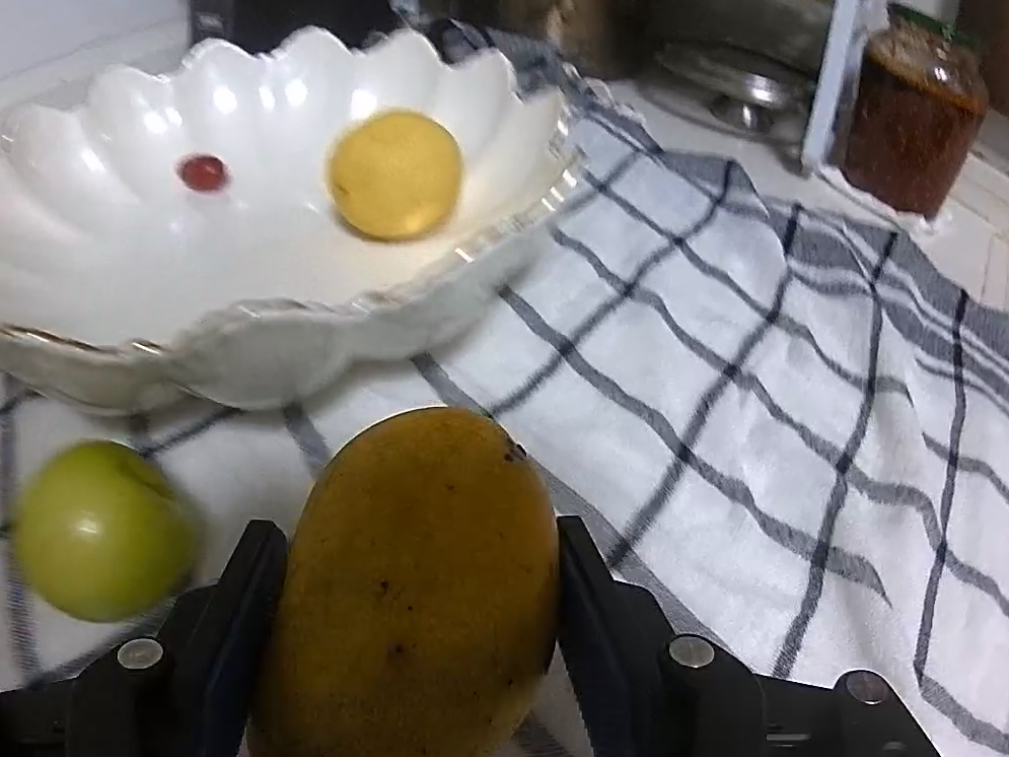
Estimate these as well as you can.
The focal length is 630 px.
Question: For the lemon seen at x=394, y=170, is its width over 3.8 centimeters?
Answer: yep

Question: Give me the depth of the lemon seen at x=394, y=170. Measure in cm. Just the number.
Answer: 24.1

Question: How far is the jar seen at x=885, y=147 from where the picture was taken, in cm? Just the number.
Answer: 32.0

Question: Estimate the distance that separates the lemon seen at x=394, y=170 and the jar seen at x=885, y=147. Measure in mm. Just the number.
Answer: 350

